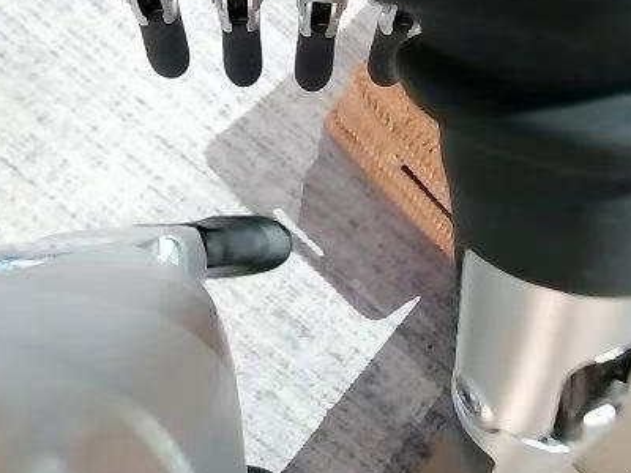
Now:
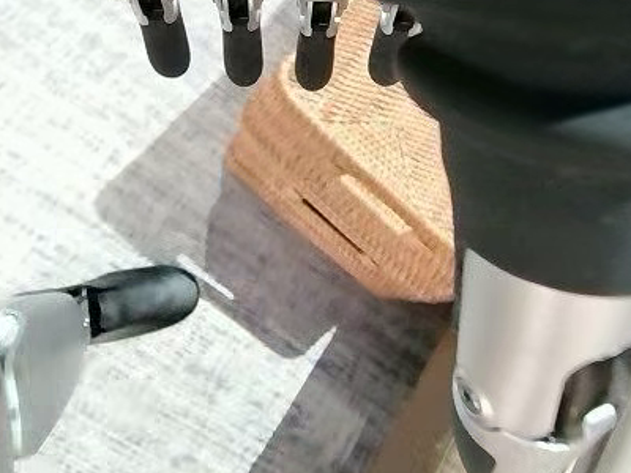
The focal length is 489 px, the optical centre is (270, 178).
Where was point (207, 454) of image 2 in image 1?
[288, 394]
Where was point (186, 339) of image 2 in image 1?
[276, 286]
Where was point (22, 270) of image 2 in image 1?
[140, 204]
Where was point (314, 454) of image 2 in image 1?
[388, 413]
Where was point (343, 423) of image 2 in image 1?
[418, 388]
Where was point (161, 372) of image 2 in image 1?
[251, 313]
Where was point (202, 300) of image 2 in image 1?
[294, 253]
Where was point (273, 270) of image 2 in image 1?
[363, 234]
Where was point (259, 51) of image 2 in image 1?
on the gripper
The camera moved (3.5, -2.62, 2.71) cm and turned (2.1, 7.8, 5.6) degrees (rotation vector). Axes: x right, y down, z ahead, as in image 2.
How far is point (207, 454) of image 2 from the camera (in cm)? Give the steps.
In image 1: (288, 394)
Lens distortion: small
Without the rotation = (288, 394) rotated by (-2.1, -7.8, -5.6) degrees = (243, 417)
Disparity in y = 417 - 454 = -37 px
Pixels from centre = 417 - 178 = 239 px
Depth = (focal length · move down - pixels from centre · move ahead) / disparity = (489 · (-2.62) - 239 · 2.71) / (-37) = (-1281.18 - 647.69) / (-37) = -1928.87 / (-37) = 52.1 cm
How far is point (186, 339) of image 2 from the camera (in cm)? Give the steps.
In image 1: (276, 286)
Lens distortion: small
Without the rotation = (276, 286) rotated by (-2.1, -7.8, -5.6) degrees = (221, 308)
Disparity in x = 221 - 186 = 35 px
Pixels from centre = 221 - 270 = -49 px
Depth = (focal length · move right - pixels from centre · move ahead) / disparity = (489 · 3.5 - (-49) · 2.71) / 35 = (1711.5 - (-132.79)) / 35 = 1844.29 / 35 = 52.7 cm
